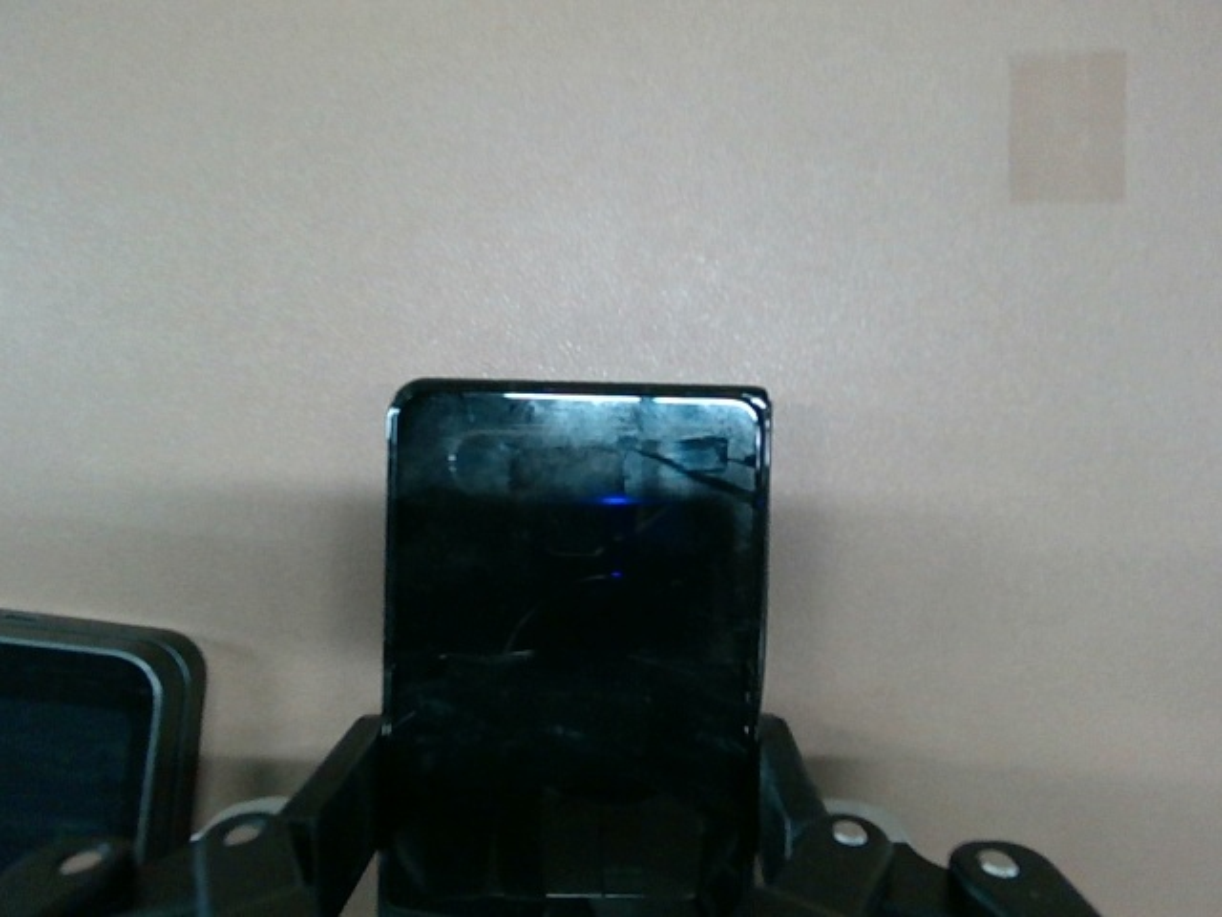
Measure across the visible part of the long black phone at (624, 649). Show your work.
Real span: about 6.7 cm
Endpoints: (386, 646), (762, 652)
Span in pixels = sqrt((762 - 386)^2 + (652 - 646)^2) = 376 px
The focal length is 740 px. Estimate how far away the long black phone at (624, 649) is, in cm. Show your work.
Depth = focal length * real span / span in pixels = 740 * 6.7 / 376 = 13.2 cm
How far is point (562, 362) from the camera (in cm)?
14.6
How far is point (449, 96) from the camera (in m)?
0.144
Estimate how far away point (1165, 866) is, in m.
0.151
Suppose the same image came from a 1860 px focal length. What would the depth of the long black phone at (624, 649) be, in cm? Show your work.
Depth = focal length * real span / span in pixels = 1860 * 6.7 / 376 = 33.1 cm
